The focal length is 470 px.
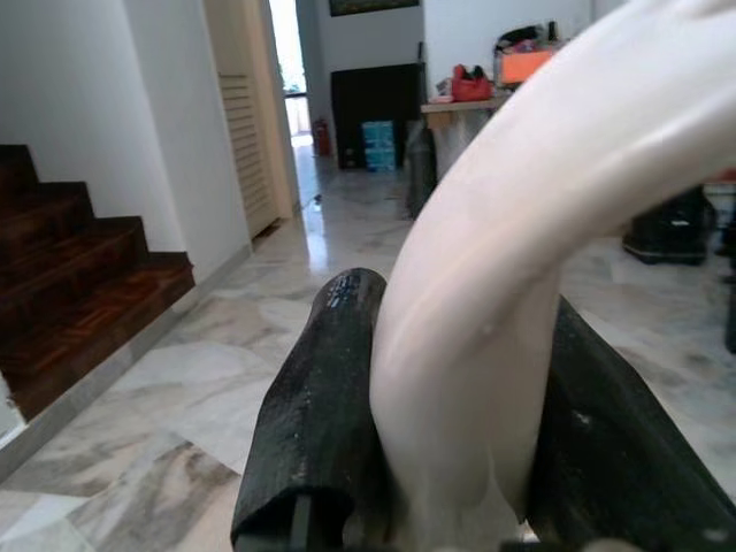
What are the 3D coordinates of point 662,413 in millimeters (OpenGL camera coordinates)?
(39, -19, -61)

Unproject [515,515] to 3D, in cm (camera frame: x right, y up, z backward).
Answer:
(2.0, -3.3, -6.3)

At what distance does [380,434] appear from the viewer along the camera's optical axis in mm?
59

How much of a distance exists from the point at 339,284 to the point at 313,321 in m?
0.011

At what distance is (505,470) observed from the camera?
2.37 inches

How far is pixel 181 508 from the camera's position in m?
0.989

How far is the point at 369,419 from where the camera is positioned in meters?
0.059

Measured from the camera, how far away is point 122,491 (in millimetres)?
1044

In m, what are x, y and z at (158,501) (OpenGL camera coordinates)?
(-0.456, -0.503, -1.009)

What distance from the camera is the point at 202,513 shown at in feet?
3.198

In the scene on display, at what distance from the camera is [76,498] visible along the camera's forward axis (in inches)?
40.97

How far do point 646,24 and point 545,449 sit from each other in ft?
0.173

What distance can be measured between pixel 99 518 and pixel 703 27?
124.5 centimetres

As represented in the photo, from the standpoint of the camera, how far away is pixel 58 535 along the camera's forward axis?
3.161 feet

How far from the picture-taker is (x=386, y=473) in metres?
0.061

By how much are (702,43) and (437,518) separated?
63mm

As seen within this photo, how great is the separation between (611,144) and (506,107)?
19 mm
